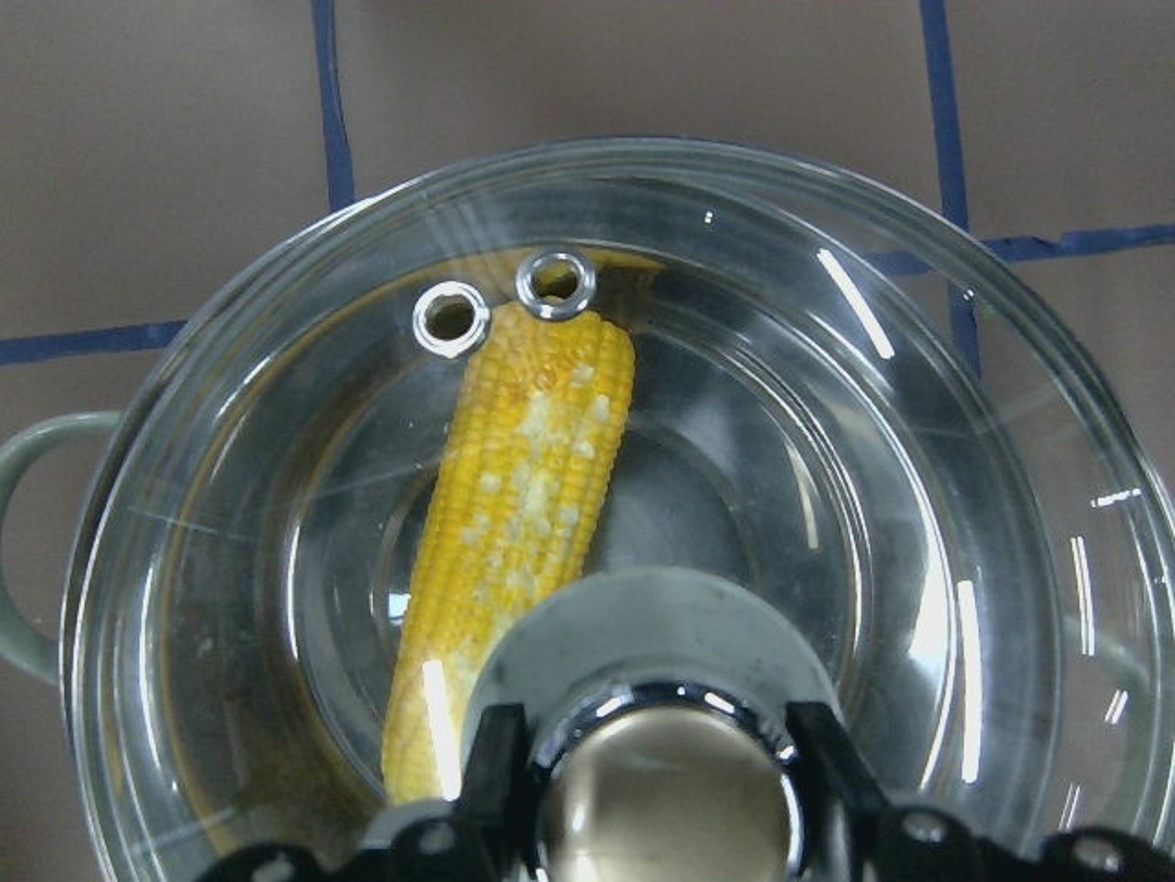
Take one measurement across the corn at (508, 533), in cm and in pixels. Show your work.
True size ≈ 4.8 cm
Opposite edges: (428, 514), (586, 553)
Size in the image = √((586 - 428)² + (553 - 514)²) = 163 px
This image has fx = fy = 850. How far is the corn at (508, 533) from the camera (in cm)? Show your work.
Depth = focal length · true size / size in the image = 850 · 4.8 / 163 = 25.0 cm
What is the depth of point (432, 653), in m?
0.24
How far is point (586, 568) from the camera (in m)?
0.27
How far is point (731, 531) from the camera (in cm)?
28.1
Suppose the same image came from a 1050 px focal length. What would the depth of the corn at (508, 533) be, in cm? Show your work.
Depth = focal length · true size / size in the image = 1050 · 4.8 / 163 = 30.9 cm
